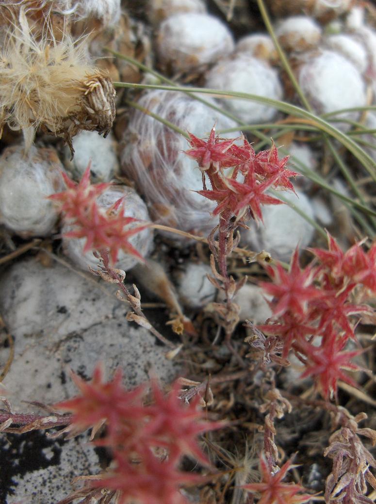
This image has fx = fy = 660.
depth of the white woolly rosette at pixel (171, 160)
I need it in cm. 12.4 cm
So how far is the red star-shaped flower at pixel (177, 424) from the white woolly rosette at pixel (171, 160), in cm? 6.1 cm
Calculate the distance from the reddish flower stalk at pixel (236, 195) to the spot at (120, 321). I need it in cm. 4.6 cm
Are the camera and the red star-shaped flower at pixel (177, 424) separated by more than 5.3 cm? True or false? True
I want to know how far the spot at (221, 363) is from the spot at (76, 317). I need it in cm. 3.0 cm
How much farther from the viewer is the spot at (76, 317) than the reddish flower stalk at pixel (236, 195), in cm? 3.4 cm
Depth estimate for the spot at (221, 363), please. I need it in cm. 13.0 cm
Tell me the distance from the viewpoint to the spot at (120, 321). I need it in cm. 12.8 cm
